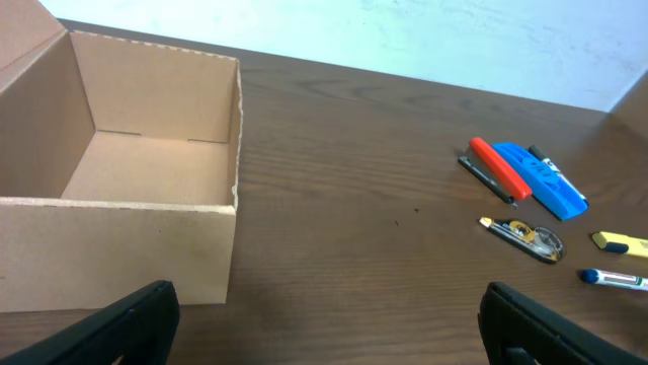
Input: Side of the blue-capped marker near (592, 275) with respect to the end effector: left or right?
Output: Right
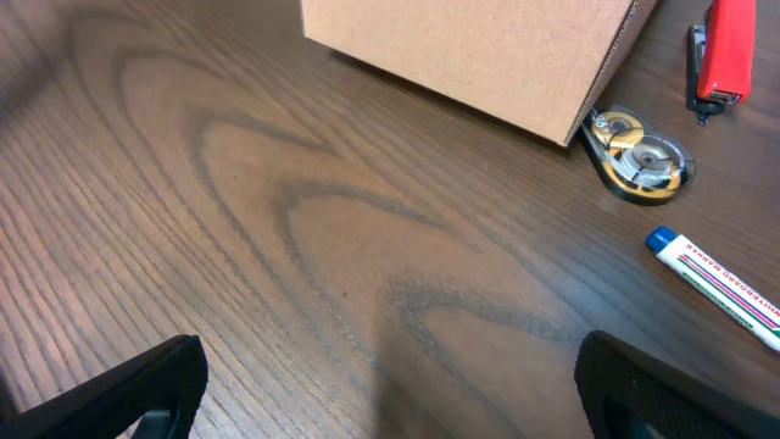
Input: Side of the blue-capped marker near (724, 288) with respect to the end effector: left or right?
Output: Right
